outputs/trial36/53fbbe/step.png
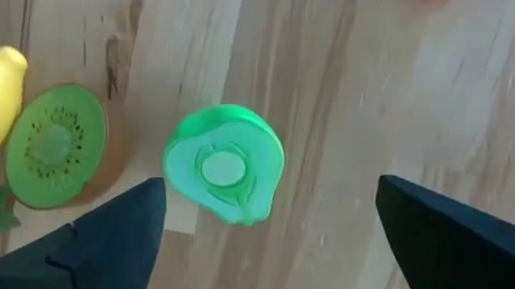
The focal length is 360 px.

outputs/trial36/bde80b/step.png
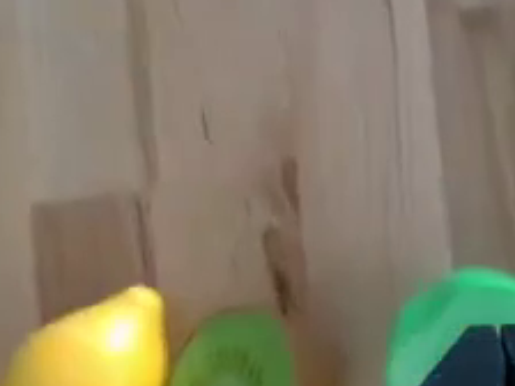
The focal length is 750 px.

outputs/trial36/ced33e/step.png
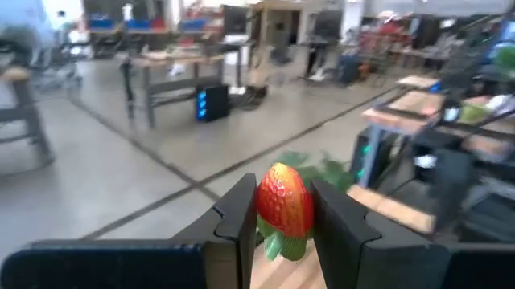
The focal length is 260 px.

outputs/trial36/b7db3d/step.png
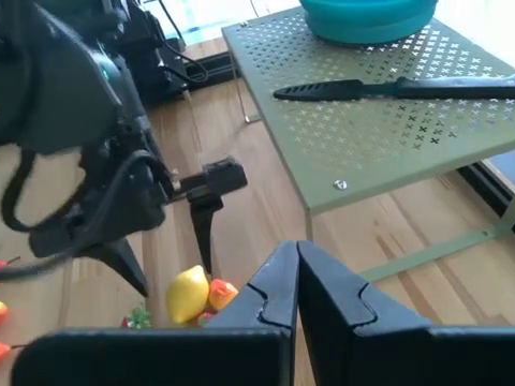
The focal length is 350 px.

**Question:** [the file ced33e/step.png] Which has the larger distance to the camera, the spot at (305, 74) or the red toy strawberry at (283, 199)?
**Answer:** the spot at (305, 74)

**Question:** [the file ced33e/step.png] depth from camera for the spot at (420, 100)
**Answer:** 184.1 centimeters

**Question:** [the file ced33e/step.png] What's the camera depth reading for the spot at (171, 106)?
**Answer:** 429.8 centimeters

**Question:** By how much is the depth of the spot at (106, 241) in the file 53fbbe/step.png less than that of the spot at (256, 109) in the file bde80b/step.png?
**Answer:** 16.3 centimeters

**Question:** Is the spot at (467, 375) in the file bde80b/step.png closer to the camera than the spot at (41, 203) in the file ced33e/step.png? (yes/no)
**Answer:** yes

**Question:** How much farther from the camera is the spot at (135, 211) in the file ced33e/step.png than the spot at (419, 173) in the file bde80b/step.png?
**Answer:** 176.8 centimeters

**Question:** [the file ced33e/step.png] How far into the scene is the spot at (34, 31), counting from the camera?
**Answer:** 440.2 centimeters

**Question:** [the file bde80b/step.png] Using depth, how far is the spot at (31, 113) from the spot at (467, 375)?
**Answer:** 20.2 centimeters

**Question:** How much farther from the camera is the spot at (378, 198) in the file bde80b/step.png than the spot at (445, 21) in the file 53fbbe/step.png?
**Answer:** 4.5 centimeters

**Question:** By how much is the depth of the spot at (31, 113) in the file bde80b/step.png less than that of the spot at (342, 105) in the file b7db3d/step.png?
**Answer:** 5.9 centimeters

